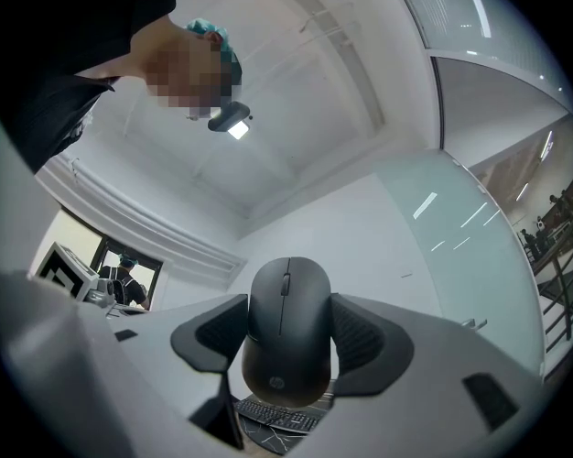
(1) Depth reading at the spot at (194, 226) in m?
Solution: 1.81 metres.
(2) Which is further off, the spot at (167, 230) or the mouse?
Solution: The spot at (167, 230).
